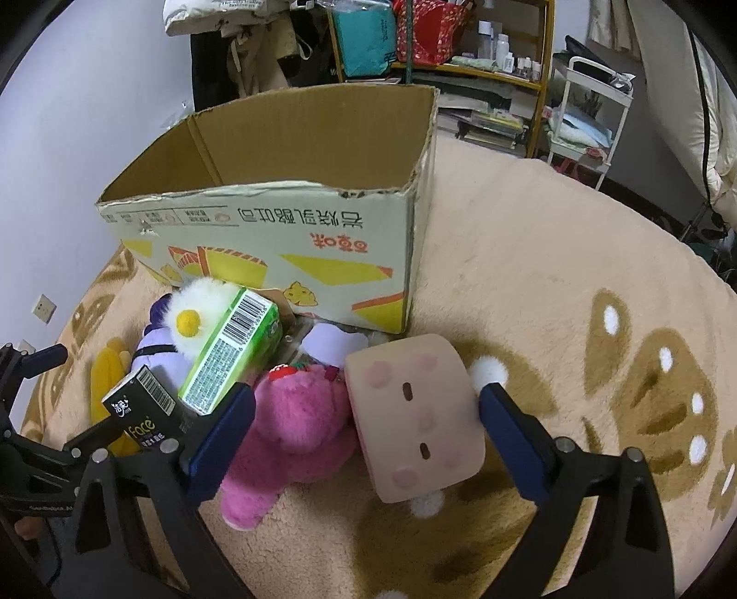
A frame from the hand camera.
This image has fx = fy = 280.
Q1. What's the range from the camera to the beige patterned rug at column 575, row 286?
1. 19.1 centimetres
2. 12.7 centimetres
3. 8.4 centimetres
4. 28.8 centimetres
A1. 1

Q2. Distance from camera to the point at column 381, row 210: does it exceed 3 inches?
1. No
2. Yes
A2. 2

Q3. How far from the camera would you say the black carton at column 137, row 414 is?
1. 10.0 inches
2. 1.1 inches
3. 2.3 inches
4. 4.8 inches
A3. 4

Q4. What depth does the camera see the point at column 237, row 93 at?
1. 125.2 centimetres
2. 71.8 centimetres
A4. 2

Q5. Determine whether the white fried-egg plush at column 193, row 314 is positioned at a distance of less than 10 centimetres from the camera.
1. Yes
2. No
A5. 2

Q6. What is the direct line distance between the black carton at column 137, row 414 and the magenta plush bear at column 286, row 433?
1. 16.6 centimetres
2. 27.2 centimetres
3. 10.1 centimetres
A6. 3

